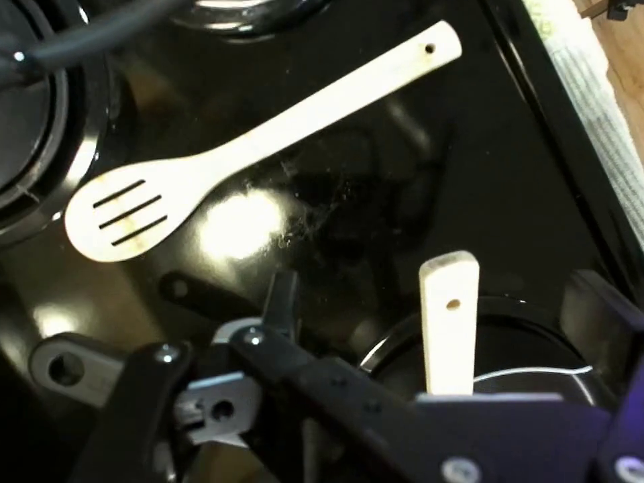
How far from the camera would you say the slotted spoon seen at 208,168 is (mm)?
It's 343 mm away.
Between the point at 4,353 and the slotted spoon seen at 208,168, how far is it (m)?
roughly 0.202 m
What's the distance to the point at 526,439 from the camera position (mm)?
Close to 84 mm.
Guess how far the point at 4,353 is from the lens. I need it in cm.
The point at 4,353 sits about 36.5 cm away.
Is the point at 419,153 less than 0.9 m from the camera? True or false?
true
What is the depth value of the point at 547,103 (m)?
The point at 547,103 sits about 0.341 m away.
